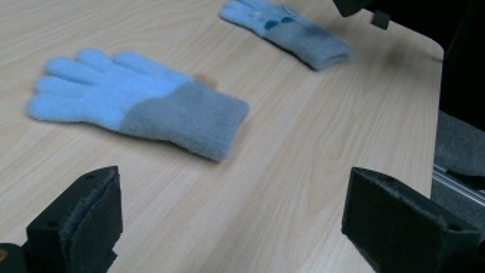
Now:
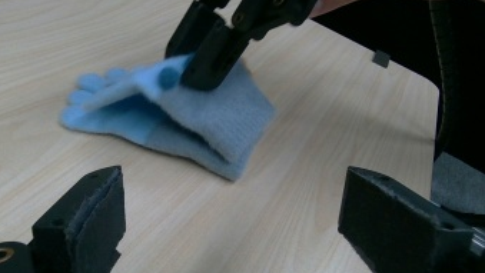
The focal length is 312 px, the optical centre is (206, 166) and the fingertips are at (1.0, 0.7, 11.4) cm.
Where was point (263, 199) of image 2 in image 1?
[251, 181]
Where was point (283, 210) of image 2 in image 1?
[273, 193]
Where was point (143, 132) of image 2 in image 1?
[118, 117]
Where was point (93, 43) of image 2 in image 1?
[63, 24]
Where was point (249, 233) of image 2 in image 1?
[236, 220]
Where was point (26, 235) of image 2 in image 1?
out of view
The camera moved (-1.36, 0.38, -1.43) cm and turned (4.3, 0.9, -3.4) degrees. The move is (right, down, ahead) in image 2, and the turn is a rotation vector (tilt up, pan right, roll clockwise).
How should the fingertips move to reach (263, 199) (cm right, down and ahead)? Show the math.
In image 1: (251, 181)
Lens distortion: small
Without the rotation = (251, 181) rotated by (-4.3, -0.9, 3.4) degrees = (245, 207)
Shift in x = 245 - 263 = -18 px
Pixels from centre = 245 - 206 = 39 px
Depth = (focal length * move right - pixels from centre * move ahead) / shift = (312 * (-1.36) - 39 * (-1.43)) / (-18) = (-424.32 - (-55.77)) / (-18) = -368.55 / (-18) = 20.5 cm
Right of the camera = (x - centre x) * depth / focal length = (263 - 206) * 20.5 / 312 = 3.7 cm
Down from the camera = (y - centre y) * depth / focal length = (199 - 166) * 20.5 / 312 = 2.2 cm
From the fingertips = (right, down, depth) - fingertips = (3.7, 2.2, 20.5) - (1.0, 0.7, 11.4) = (2.7, 1.5, 9.1) cm
Between the fingers? no
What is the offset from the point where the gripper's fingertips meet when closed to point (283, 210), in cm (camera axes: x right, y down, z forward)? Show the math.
In image 1: (273, 193)
Lens distortion: small
Without the rotation = (273, 193) rotated by (-4.3, -0.9, 3.4) degrees = (266, 220)
Shift in x = 266 - 283 = -17 px
Pixels from centre = 266 - 206 = 60 px
Depth = (focal length * move right - pixels from centre * move ahead) / shift = (312 * (-1.36) - 60 * (-1.43)) / (-17) = (-424.32 - (-85.8)) / (-17) = -338.52 / (-17) = 19.9 cm
Right of the camera = (x - centre x) * depth / focal length = (283 - 206) * 19.9 / 312 = 4.9 cm
Down from the camera = (y - centre y) * depth / focal length = (210 - 166) * 19.9 / 312 = 2.8 cm
From the fingertips = (right, down, depth) - fingertips = (4.9, 2.8, 19.9) - (1.0, 0.7, 11.4) = (3.9, 2.1, 8.5) cm
Between the fingers? no
